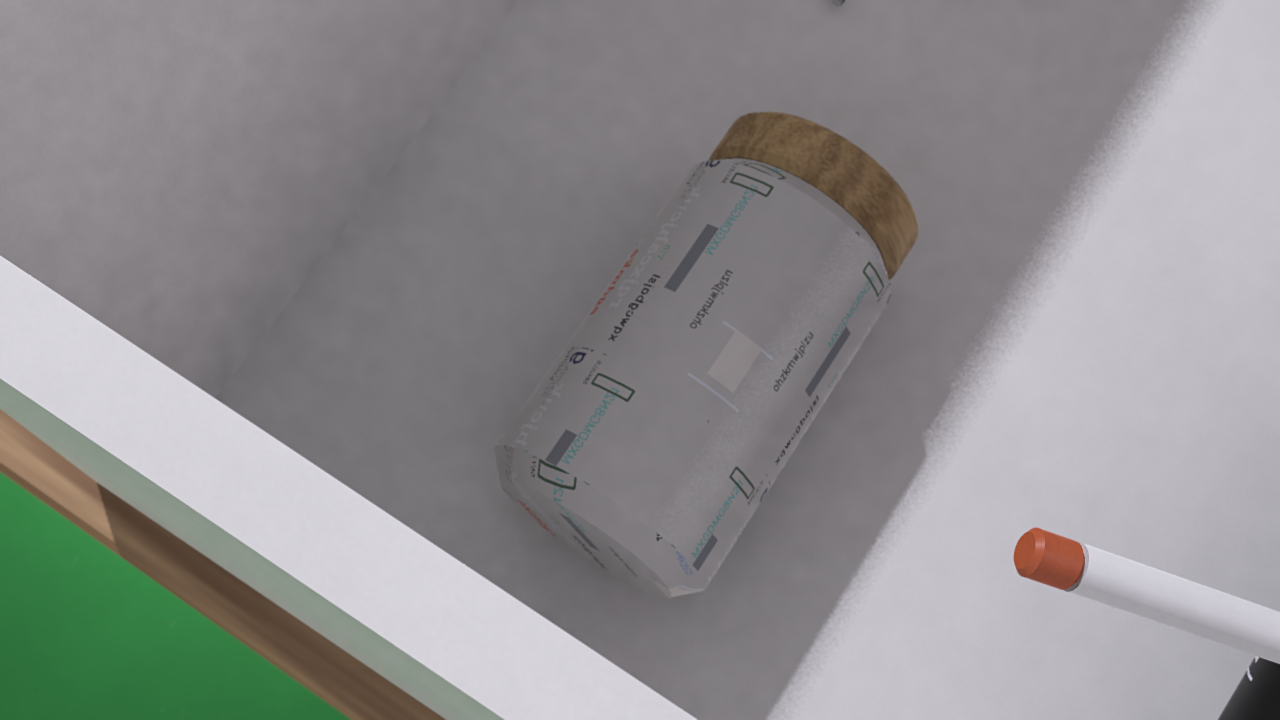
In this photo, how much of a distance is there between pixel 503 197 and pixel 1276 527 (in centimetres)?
22.7

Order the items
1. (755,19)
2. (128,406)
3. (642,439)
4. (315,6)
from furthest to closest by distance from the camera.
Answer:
(755,19) → (642,439) → (315,6) → (128,406)

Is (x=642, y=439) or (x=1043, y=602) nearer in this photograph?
(x=642, y=439)

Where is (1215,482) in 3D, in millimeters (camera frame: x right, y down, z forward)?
(155, 33, 428)

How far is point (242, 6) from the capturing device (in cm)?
30.7

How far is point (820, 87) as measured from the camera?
455mm

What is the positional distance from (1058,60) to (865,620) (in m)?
0.174

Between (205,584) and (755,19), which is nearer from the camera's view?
(205,584)

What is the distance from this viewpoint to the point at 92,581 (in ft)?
3.575

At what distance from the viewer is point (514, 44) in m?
0.453

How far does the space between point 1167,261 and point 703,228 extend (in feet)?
0.486

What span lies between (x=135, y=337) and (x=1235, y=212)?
0.984ft

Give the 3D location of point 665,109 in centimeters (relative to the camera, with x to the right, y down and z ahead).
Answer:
(0.7, -7.1, 45.0)

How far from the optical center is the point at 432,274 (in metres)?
0.433

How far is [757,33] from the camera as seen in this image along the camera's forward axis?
18.06 inches

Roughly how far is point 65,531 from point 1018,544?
970mm

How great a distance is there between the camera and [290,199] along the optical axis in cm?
38.7

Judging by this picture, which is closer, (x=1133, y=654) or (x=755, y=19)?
(x=1133, y=654)

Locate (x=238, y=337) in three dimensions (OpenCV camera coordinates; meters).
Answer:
(-0.103, -0.006, 0.409)

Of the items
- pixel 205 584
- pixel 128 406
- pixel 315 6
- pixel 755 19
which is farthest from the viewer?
pixel 755 19

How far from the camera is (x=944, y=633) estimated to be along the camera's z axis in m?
0.413

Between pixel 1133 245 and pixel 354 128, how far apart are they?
8.55 inches

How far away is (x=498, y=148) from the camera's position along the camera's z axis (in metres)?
0.444
